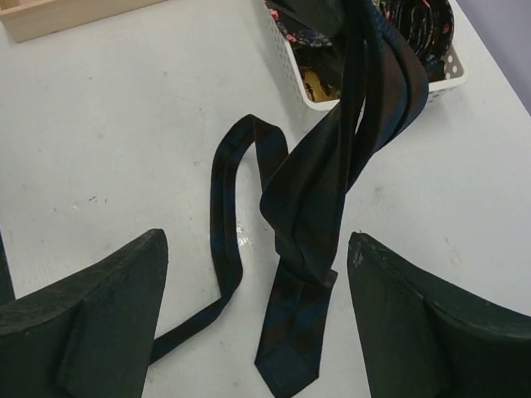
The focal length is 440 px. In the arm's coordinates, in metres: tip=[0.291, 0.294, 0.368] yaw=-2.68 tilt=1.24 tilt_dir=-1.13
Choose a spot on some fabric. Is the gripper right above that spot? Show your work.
Fabric: at (307, 177)
Going straight down, the gripper lands at: (235, 320)
Offset right in the image ≈ 0.019 m
Offset up in the image ≈ 0.026 m
Image right, in the arm's axes = (cos(yaw), sin(yaw)) = (cos(-2.68), sin(-2.68)) = (-0.895, -0.445)
Image up, in the arm's axes = (-sin(yaw), cos(yaw)) = (0.445, -0.895)
Move = offset right × image right + offset up × image up = 0.019 × (-0.895, -0.445) + 0.026 × (0.445, -0.895) = (-0.005, -0.032) m
Target = tip + move = (0.291, 0.294) + (-0.005, -0.032) = (0.286, 0.262) m
Distance to move = √((-0.005)² + (-0.032)²) = 0.032 m
Lined up (within 0.02 m)? 0.032 ≥ 0.02, so no
